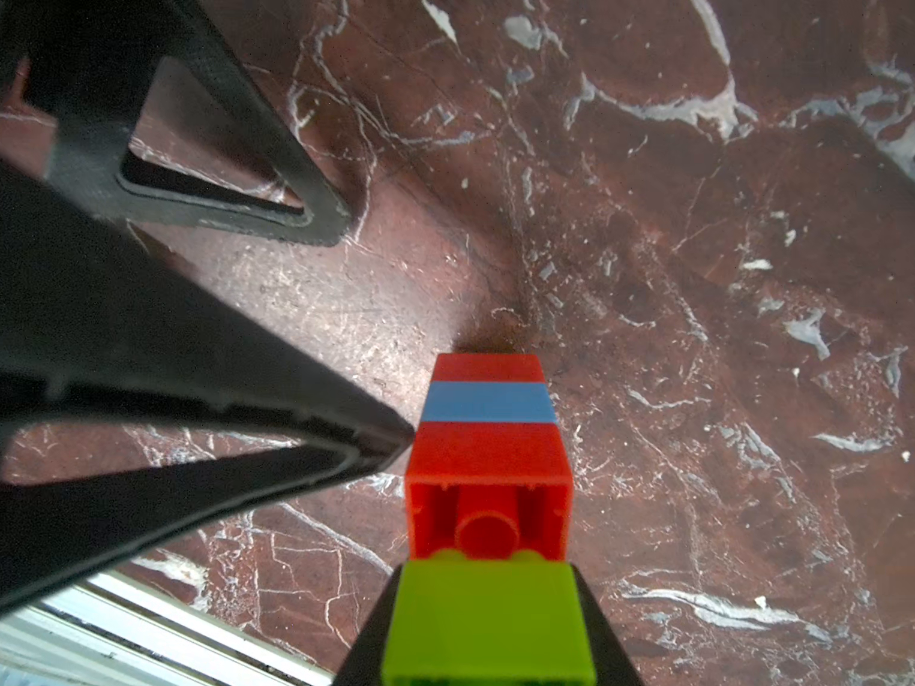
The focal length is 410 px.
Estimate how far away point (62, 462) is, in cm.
19.5
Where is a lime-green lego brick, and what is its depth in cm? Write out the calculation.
Location: (486, 650)
Opposite edges: (387, 638), (587, 638)
Apparent size = 587 - 387 = 200 px
Real size ≈ 3.2 cm
Distance from the camera = focal length × real size / apparent size = 410 × 3.2 / 200 = 6.6 cm
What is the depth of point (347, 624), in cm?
23.3
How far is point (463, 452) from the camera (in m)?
0.09
